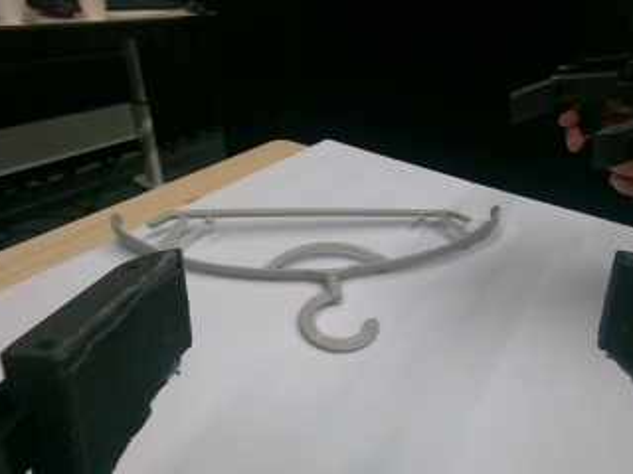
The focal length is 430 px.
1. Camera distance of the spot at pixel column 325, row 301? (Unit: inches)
14.9 in
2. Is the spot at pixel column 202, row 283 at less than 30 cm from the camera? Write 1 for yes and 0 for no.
0
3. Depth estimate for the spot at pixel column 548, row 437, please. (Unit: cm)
27.4 cm
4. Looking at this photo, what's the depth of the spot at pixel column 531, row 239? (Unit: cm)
47.3 cm
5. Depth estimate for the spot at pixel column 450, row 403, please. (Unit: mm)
296 mm
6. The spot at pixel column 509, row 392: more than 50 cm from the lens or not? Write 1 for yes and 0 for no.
0
